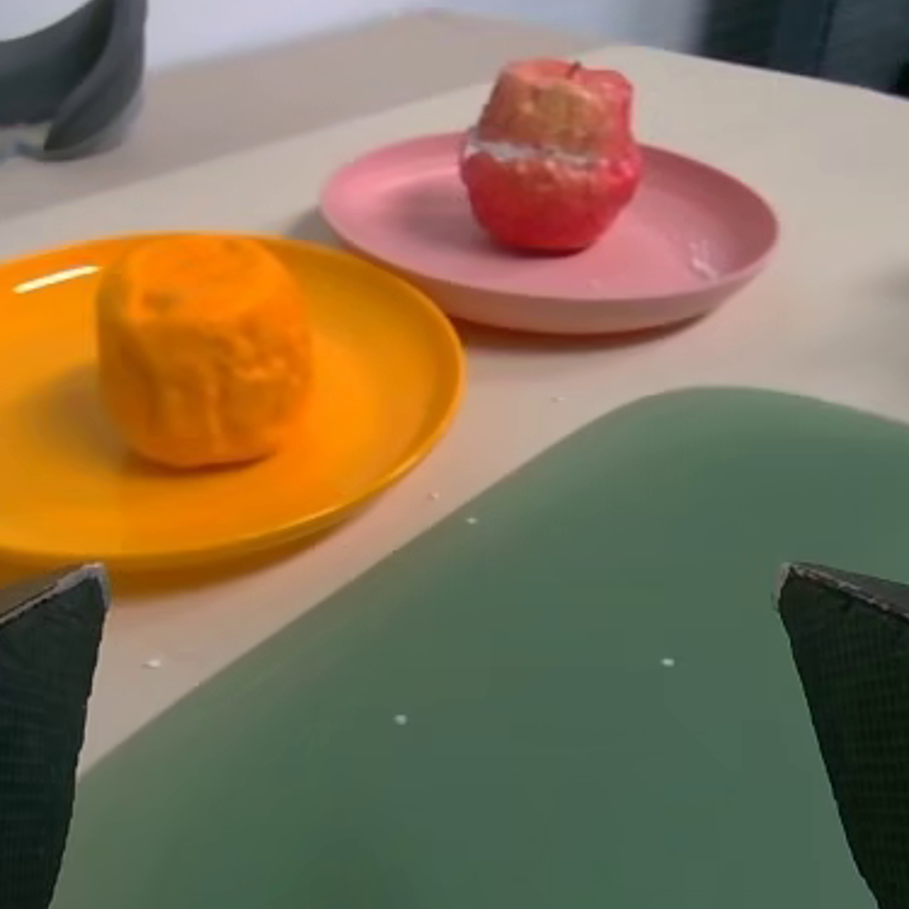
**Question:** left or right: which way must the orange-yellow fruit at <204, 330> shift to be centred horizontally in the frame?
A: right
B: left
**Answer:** A

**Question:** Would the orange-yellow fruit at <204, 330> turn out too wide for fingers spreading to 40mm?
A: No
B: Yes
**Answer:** B

